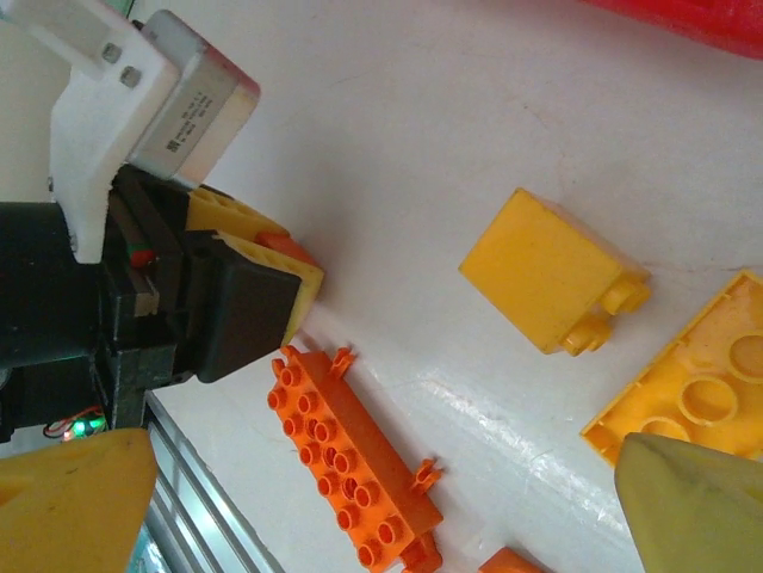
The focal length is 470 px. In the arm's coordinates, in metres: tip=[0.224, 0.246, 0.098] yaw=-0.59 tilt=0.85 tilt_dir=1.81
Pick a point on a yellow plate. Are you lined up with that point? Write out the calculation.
Yellow plate: pixel (703, 382)
Spot straight below the gripper: (549, 397)
Offset right in the picture ≈ 0.046 m
Offset up in the picture ≈ 0.010 m
Picture right, in the arm's axes = (cos(yaw), sin(yaw)) = (cos(-0.59), sin(-0.59)) = (0.831, -0.556)
Picture up, in the arm's axes = (-sin(yaw), cos(yaw)) = (0.556, 0.831)
Move = offset right × picture right + offset up × picture up = 0.046 × (0.831, -0.556) + 0.010 × (0.556, 0.831) = (0.044, -0.017) m
Goal = tip + move = (0.224, 0.246) + (0.044, -0.017) = (0.268, 0.229) m
Length of the move = √(0.044² + (-0.017)²) = 0.047 m
Lined up (within 0.02 m)? 0.047 ≥ 0.02, so no
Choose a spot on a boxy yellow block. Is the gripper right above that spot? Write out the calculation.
Boxy yellow block: pixel (549, 272)
Spot straight below the gripper: (549, 397)
Offset right in the picture ≈ 0.012 m
Offset up in the picture ≈ 0.039 m
Picture right, in the arm's axes = (cos(yaw), sin(yaw)) = (cos(-0.59), sin(-0.59)) = (0.831, -0.556)
Picture up, in the arm's axes = (-sin(yaw), cos(yaw)) = (0.556, 0.831)
Move = offset right × picture right + offset up × picture up = 0.012 × (0.831, -0.556) + 0.039 × (0.556, 0.831) = (0.032, 0.026) m
Goal = tip + move = (0.224, 0.246) + (0.032, 0.026) = (0.256, 0.272) m
Length of the move = √(0.032² + 0.026²) = 0.041 m
Lined up (within 0.02 m)? 0.041 ≥ 0.02, so no
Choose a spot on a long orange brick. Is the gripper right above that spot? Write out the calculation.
Long orange brick: pixel (358, 460)
Spot straight below the gripper: (549, 397)
Offset right in the picture ≈ -0.074 m
Offset up in the picture ≈ -0.033 m
Picture right, in the arm's axes = (cos(yaw), sin(yaw)) = (cos(-0.59), sin(-0.59)) = (0.831, -0.556)
Picture up, in the arm's axes = (-sin(yaw), cos(yaw)) = (0.556, 0.831)
Move = offset right × picture right + offset up × picture up = -0.074 × (0.831, -0.556) + (-0.033) × (0.556, 0.831) = (-0.080, 0.014) m
Goal = tip + move = (0.224, 0.246) + (-0.080, 0.014) = (0.144, 0.260) m
Length of the move = √((-0.080)² + 0.014²) = 0.081 m
Lined up (within 0.02 m)? 0.081 ≥ 0.02, so no
